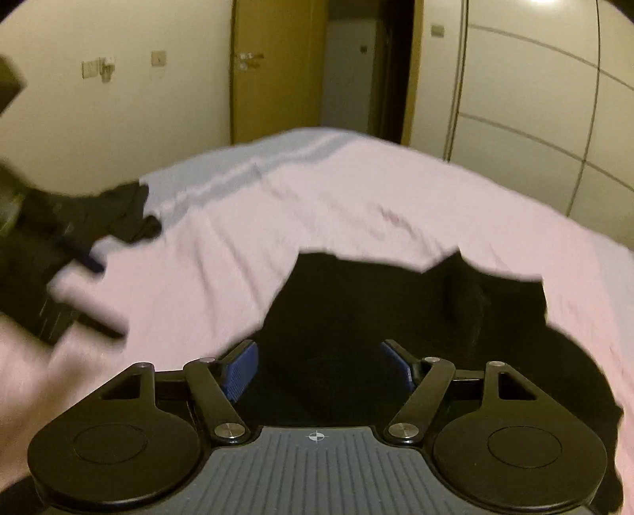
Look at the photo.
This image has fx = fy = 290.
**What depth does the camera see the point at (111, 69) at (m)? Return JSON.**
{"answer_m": 0.868}

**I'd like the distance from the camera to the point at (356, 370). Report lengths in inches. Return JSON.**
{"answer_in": 10.7}

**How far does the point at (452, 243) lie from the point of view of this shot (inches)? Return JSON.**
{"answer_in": 18.9}

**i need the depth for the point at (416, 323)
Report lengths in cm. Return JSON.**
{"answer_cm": 32.4}

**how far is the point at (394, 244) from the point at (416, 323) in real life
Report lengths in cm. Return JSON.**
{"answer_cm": 17.0}

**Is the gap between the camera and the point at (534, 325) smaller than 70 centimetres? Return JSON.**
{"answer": true}

